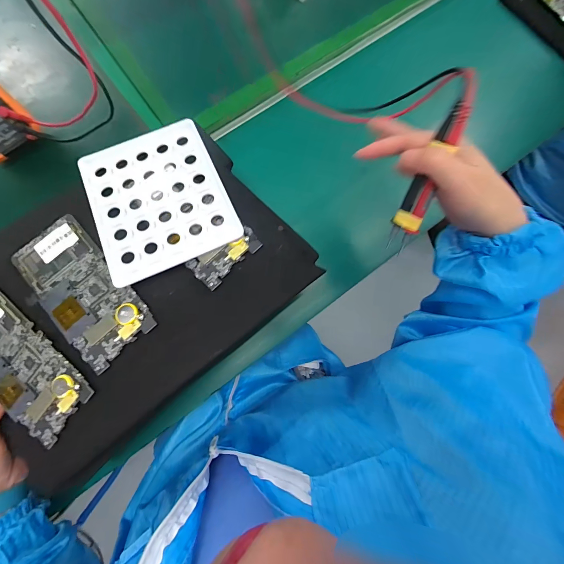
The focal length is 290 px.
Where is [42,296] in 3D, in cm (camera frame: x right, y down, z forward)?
(-23.3, 1.4, 28.2)

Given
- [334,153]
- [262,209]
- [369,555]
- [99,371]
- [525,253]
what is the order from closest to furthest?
[369,555] → [525,253] → [99,371] → [262,209] → [334,153]

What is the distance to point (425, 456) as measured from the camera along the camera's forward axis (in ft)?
0.709

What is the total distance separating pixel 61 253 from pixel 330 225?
35.7cm

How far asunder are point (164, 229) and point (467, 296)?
30.9 cm

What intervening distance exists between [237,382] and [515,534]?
35.3 cm

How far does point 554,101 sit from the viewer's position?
47.4cm

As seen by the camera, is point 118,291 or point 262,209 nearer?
point 118,291

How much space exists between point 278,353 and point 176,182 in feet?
1.040

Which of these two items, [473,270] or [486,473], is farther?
[473,270]

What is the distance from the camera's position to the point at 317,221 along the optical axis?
0.478 metres

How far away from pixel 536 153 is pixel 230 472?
34.23 inches

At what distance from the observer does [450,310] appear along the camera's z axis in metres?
0.316

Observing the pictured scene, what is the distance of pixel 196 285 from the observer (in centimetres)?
29.0

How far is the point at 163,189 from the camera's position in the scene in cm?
30.8

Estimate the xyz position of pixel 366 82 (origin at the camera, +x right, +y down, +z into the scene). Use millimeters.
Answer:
(139, -329, 477)

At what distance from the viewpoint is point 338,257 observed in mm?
476

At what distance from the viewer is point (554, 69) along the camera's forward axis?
1.573 feet

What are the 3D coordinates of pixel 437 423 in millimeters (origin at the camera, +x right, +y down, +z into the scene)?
(125, 114, 233)

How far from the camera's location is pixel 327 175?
450mm

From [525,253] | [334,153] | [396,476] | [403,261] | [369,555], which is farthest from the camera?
[403,261]

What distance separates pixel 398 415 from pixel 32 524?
384 millimetres

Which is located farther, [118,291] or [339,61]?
[339,61]
